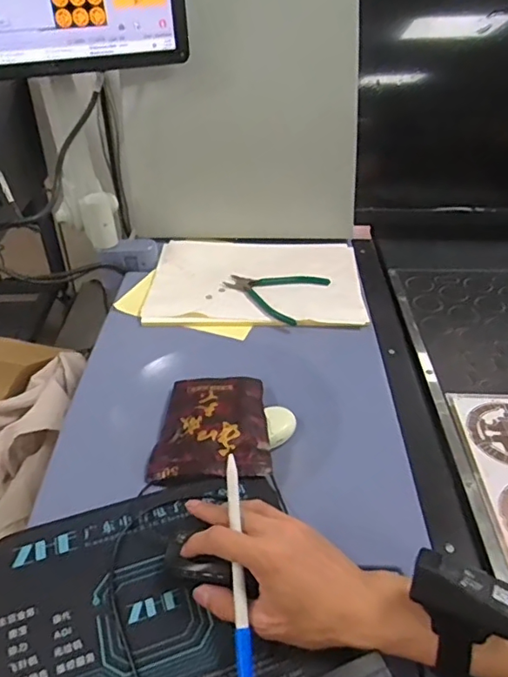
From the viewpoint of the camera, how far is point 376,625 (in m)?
0.374

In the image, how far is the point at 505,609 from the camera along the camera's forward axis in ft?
1.097

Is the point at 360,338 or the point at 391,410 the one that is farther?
the point at 360,338

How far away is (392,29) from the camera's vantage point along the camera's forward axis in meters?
1.466

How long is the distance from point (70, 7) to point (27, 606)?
644 mm

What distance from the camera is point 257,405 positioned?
0.616m

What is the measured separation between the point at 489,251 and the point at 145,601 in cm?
80.2

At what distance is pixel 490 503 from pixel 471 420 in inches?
4.27

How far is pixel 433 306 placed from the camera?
0.760 meters

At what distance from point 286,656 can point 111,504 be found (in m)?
0.206

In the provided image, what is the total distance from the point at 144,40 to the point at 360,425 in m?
0.551

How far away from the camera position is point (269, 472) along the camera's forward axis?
0.529 m

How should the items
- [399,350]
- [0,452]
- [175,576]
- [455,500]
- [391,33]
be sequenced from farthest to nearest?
1. [391,33]
2. [0,452]
3. [399,350]
4. [455,500]
5. [175,576]

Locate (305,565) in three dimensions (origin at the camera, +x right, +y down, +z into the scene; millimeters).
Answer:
(37, 164, 389)

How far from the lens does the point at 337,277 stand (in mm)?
812

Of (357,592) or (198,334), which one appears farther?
(198,334)

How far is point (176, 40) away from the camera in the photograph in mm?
701

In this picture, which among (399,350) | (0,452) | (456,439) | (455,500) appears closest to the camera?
(455,500)

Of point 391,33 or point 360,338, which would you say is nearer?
point 360,338

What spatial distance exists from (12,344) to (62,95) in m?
0.695

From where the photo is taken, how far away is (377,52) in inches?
61.86

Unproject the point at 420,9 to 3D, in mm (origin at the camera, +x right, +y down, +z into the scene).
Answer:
(424, -837, 1369)

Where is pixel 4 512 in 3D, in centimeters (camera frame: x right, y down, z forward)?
(-32.1, 22.3, 69.3)
